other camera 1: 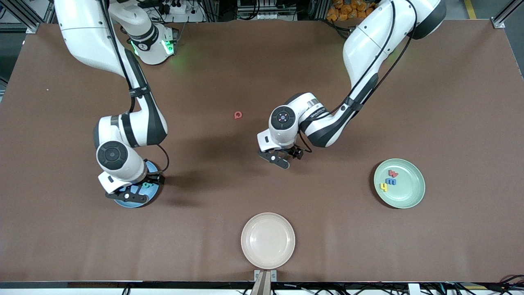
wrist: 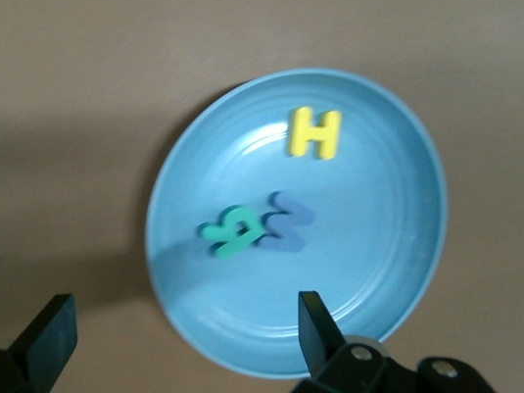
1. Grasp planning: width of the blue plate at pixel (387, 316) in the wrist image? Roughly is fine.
About 20 cm
